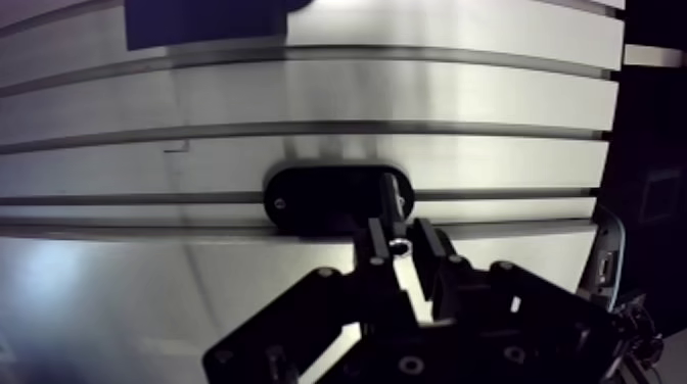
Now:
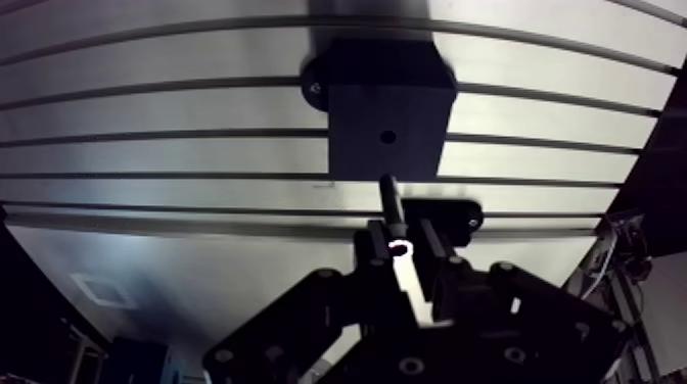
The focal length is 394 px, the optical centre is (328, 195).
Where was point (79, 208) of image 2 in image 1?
out of view
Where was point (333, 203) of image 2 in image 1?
[189, 181]
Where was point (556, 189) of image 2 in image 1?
[517, 142]
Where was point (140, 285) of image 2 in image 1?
[10, 324]
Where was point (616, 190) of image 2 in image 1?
[605, 144]
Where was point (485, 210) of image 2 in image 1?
[416, 183]
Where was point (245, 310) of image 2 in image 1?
[125, 376]
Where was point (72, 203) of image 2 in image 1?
out of view
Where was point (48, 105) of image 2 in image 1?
out of view
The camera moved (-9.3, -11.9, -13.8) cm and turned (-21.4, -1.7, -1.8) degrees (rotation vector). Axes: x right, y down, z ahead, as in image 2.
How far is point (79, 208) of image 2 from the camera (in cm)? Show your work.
Match in image 1: out of view, so can't triangulate
Depth ≈ 41.0 cm
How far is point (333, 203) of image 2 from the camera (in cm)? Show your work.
Match in image 1: (189, 181)
Lens distortion: small
With the camera's turn undone = (189, 181) rotated by (21.4, 1.7, 1.8) degrees = (193, 20)
Parallax in y = 20 - 203 = -183 px
Pixels from centre = 20 - 195 = -175 px
Depth = (focal length * move down - pixels from centre * move ahead) / parallax = (394 * (-11.9) - (-175) * (-13.8)) / (-183) = (-4688.6 - 2415) / (-183) = -7103.6 / (-183) = 38.8 cm
